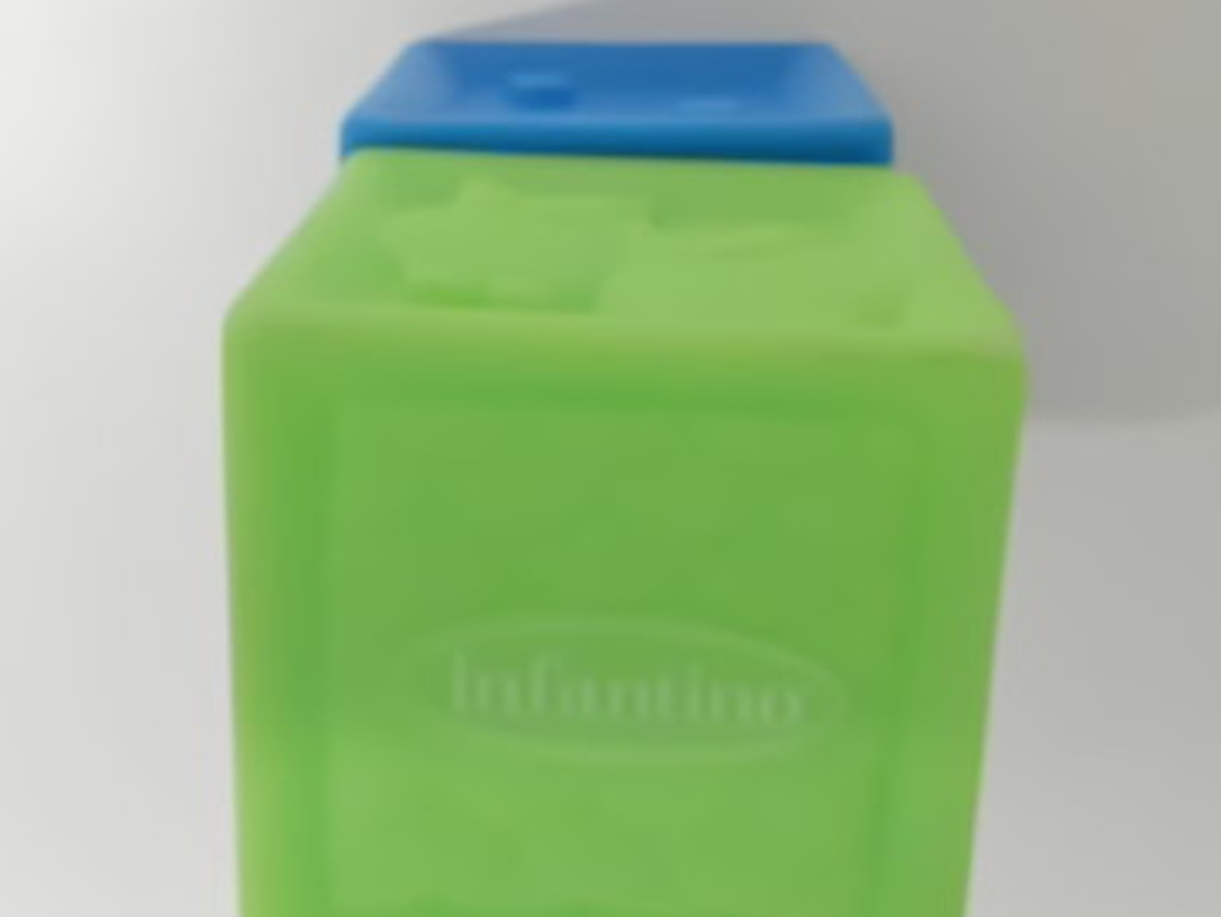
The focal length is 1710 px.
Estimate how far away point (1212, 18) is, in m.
0.21
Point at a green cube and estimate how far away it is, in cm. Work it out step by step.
Location: (620, 458)
Edge pixels: (236, 570), (996, 598)
Apparent span = √((996 − 236)² + (598 − 570)²) = 761 px
Physical span ≈ 5.2 cm
Depth = focal length × physical span ÷ apparent span = 1710 × 5.2 ÷ 761 = 11.7 cm
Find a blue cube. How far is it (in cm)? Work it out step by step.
Location: (678, 103)
Edge pixels: (364, 98), (881, 105)
Apparent span = √((881 − 364)² + (105 − 98)²) = 517 px
Physical span ≈ 5.3 cm
Depth = focal length × physical span ÷ apparent span = 1710 × 5.3 ÷ 517 = 17.5 cm
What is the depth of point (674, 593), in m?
0.12
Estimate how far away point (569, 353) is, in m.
0.11
